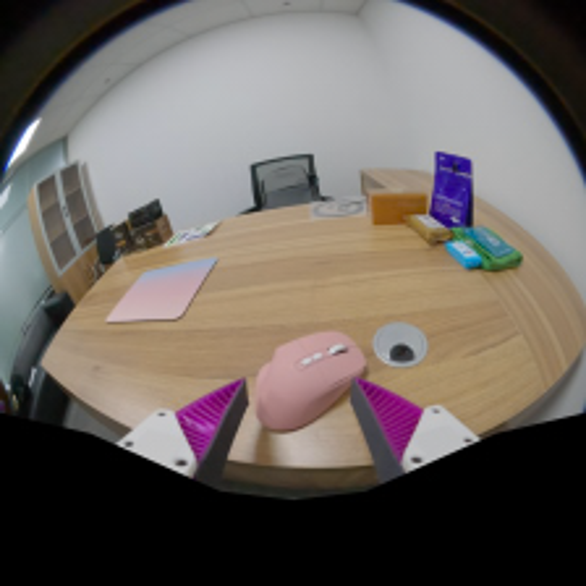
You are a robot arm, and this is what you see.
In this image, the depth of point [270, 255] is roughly 0.478 m.
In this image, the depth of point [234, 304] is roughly 0.362 m.
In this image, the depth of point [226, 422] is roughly 0.095 m.
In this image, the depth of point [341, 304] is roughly 0.316 m.
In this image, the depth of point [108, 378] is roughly 0.261 m.
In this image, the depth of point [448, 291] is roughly 0.288 m.
